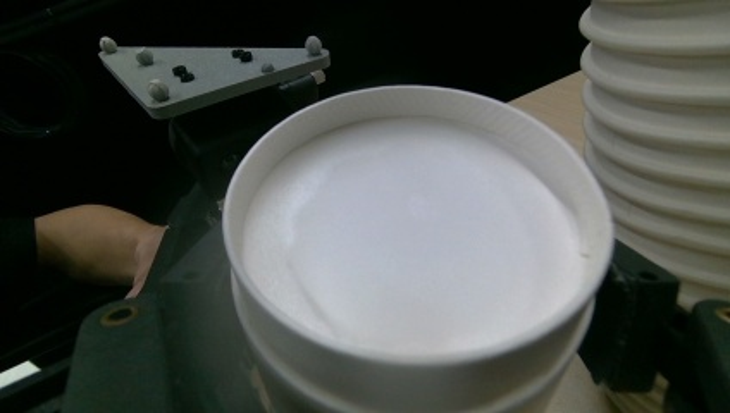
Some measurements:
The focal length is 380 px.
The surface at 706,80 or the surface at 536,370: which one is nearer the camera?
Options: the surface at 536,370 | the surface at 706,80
the surface at 536,370
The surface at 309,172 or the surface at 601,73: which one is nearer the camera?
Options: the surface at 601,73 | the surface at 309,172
the surface at 309,172
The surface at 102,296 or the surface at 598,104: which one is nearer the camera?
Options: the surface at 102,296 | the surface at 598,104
the surface at 598,104
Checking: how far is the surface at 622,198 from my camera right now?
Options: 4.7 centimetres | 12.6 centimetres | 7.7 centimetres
12.6 centimetres
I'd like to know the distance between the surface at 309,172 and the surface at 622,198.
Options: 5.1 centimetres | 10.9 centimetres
10.9 centimetres
